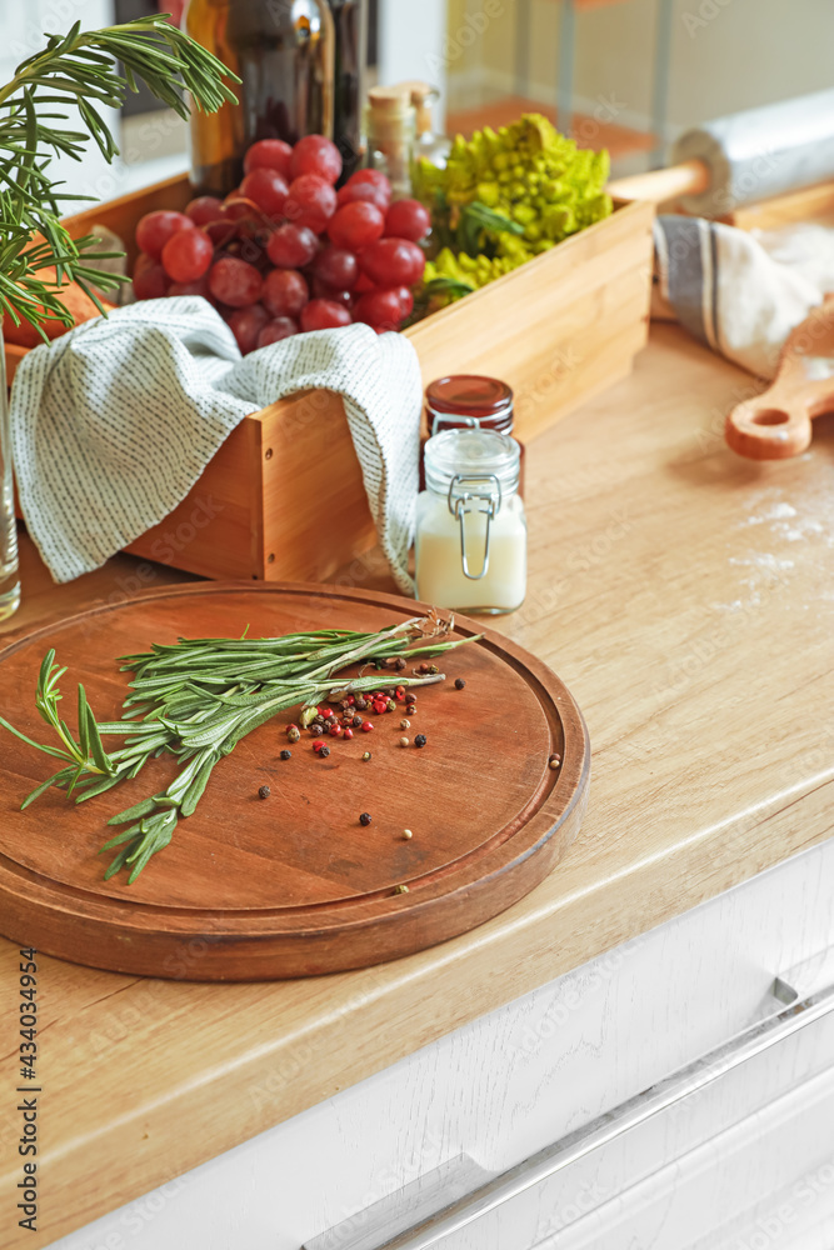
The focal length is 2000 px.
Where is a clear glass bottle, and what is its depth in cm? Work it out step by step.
Pixel: (472, 524)
Opposite edges: (469, 430), (473, 611)
Size in pixels = sqrt((473 - 469)^2 + (611 - 430)^2) = 181 px
Real size: about 9.9 cm
Distance from the camera = focal length * real size / size in pixels = 2000 * 9.9 / 181 = 109.4 cm
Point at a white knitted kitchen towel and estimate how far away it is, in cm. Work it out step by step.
Pixel: (180, 413)
Opposite edges: (15, 439), (420, 398)
Size in pixels = sqrt((420 - 15)^2 + (439 - 398)^2) = 407 px
Real size: about 22.8 cm
Distance from the camera = focal length * real size / size in pixels = 2000 * 22.8 / 407 = 112.0 cm
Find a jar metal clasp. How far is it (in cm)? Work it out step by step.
Pixel: (467, 510)
Opposite edges: (474, 476), (474, 580)
Size in pixels = 580 - 476 = 104 px
Real size: about 5.6 cm
Distance from the camera = focal length * real size / size in pixels = 2000 * 5.6 / 104 = 107.7 cm
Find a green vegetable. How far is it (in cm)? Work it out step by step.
Pixel: (507, 201)
Opposite edges: (427, 266), (604, 151)
Size in pixels = sqrt((604 - 427)^2 + (266 - 151)^2) = 211 px
Real size: about 14.1 cm
Distance from the camera = focal length * real size / size in pixels = 2000 * 14.1 / 211 = 133.6 cm
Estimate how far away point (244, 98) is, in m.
1.311
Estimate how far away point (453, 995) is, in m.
0.890
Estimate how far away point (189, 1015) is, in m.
0.858
